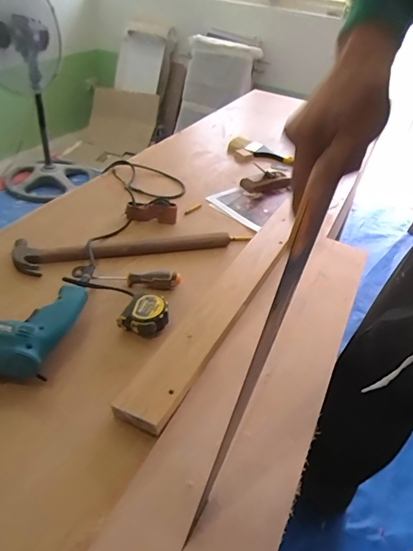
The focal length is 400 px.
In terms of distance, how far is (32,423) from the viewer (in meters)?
0.523

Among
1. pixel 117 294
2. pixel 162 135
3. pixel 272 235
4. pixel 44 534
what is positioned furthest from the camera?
pixel 162 135

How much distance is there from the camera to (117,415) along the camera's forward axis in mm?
532

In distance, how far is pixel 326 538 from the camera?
101.1 centimetres

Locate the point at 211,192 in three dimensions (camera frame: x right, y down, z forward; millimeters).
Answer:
(13, -219, 1069)

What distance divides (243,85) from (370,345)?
2.090m

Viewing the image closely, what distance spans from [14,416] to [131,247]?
0.394 m

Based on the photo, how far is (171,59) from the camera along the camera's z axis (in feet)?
8.626

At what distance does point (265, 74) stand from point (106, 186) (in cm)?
187.8

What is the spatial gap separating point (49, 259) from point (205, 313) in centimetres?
31.7

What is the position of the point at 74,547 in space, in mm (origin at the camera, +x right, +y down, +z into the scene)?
(-137, 281, 416)

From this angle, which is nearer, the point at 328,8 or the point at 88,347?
the point at 88,347

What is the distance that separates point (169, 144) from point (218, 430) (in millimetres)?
991

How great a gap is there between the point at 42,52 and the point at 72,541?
7.098ft

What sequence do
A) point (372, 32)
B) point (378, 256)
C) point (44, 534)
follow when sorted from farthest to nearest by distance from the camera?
point (378, 256), point (44, 534), point (372, 32)

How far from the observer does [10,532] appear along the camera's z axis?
0.432 meters

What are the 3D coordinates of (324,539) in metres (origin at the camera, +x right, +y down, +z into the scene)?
(0.296, 0.661, 1.008)

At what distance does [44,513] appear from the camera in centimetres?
44.6

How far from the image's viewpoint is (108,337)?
64.8 centimetres

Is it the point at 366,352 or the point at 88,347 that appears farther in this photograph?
the point at 88,347

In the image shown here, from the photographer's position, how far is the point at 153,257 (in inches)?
31.85

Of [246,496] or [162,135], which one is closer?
[246,496]

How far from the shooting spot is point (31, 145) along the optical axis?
2346 mm
